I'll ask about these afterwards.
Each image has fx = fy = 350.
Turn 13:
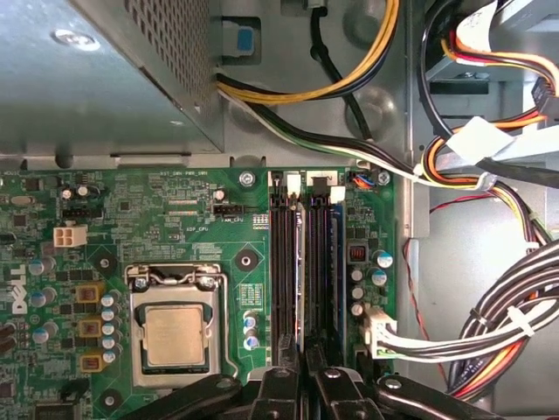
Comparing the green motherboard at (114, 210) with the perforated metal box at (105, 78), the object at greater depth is the green motherboard.
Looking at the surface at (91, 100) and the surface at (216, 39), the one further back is the surface at (216, 39).
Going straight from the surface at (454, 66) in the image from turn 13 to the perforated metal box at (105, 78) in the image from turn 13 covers 6.3 inches.
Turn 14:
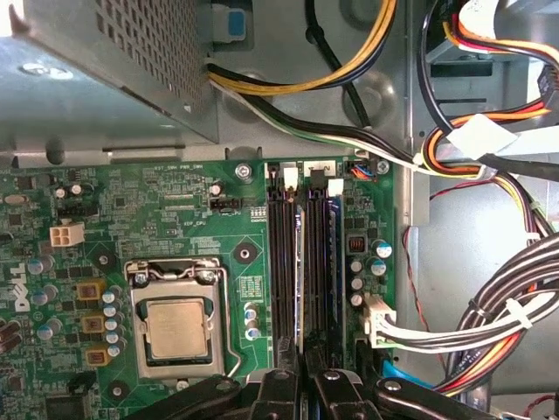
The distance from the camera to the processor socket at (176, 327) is 7.2 inches.
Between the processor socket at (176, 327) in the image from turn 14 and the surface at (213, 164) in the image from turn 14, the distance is 3.5 inches.
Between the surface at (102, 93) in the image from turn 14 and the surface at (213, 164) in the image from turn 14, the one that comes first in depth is the surface at (102, 93) in the image from turn 14.
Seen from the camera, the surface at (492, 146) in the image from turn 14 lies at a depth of 4.3 inches.
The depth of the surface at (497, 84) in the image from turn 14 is 7.3 inches.
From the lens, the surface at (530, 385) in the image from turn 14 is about 8.7 inches away.
